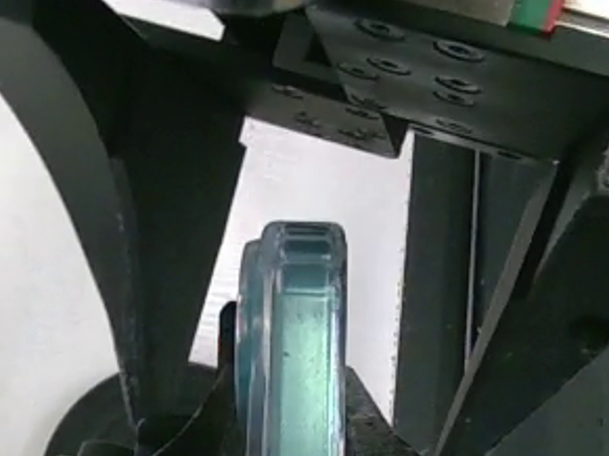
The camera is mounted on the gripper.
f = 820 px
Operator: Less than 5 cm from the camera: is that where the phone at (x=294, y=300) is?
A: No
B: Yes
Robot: A
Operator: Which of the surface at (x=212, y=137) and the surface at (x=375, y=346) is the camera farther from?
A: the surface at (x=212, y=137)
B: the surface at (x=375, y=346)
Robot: B
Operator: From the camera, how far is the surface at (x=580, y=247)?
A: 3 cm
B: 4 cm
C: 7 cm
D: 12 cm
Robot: D
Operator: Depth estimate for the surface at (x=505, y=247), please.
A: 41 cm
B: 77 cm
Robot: A
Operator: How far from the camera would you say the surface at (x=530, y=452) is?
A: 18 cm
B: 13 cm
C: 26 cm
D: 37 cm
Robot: D
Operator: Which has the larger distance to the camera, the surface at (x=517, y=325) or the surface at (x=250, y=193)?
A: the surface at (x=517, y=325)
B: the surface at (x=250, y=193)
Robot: B
